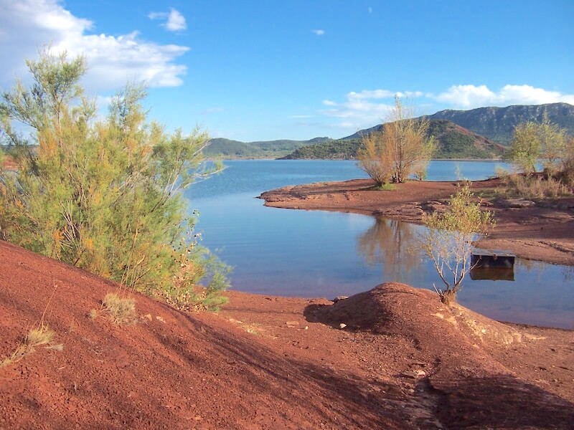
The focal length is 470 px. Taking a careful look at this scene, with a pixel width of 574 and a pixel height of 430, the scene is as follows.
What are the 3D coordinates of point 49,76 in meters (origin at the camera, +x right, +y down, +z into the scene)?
(-4.94, -2.89, 9.79)

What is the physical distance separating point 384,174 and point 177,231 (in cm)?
3499

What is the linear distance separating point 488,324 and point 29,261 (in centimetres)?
916

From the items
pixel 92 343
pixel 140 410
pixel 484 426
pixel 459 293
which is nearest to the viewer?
pixel 140 410

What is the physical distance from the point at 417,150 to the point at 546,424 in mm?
39535

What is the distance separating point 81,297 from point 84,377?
5.16 feet

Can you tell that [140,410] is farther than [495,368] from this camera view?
No

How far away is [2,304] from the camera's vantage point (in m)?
4.48

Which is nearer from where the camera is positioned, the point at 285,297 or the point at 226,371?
the point at 226,371

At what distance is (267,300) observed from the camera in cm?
1316

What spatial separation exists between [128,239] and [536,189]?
3070 cm

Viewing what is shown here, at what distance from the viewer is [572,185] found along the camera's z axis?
105 feet

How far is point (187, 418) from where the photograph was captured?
3922 millimetres

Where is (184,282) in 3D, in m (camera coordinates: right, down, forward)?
(-2.00, 1.31, 9.21)

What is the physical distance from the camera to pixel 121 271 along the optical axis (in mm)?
7770

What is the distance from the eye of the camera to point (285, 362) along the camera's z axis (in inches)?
253

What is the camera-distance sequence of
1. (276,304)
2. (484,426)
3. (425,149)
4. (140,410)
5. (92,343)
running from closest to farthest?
(140,410) < (92,343) < (484,426) < (276,304) < (425,149)

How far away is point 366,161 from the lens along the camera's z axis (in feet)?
142

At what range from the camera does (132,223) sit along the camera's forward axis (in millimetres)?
8359

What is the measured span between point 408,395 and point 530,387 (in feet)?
6.04

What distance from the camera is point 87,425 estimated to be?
3.38 m

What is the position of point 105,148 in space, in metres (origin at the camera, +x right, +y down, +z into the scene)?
(-3.40, -1.24, 8.80)

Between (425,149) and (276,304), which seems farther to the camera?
(425,149)
